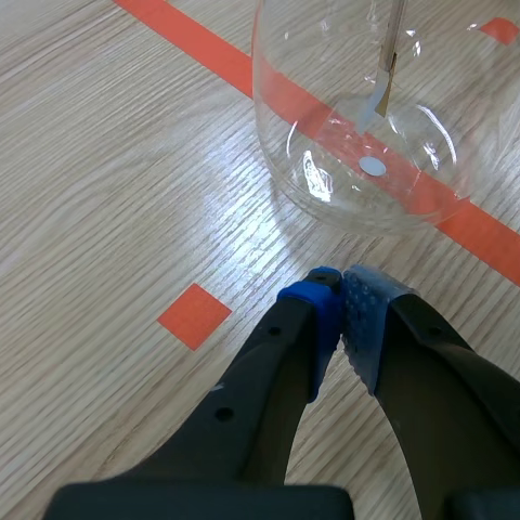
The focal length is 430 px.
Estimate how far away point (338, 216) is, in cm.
17.5
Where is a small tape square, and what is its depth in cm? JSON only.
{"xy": [195, 314], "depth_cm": 15.8}
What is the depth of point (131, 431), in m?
0.141
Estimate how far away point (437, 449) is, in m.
0.082
